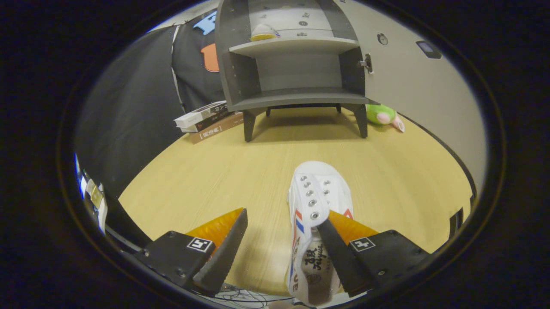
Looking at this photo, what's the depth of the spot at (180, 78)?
23.6 inches
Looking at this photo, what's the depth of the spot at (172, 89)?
23.9 inches
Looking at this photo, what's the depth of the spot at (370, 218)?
5.9 inches
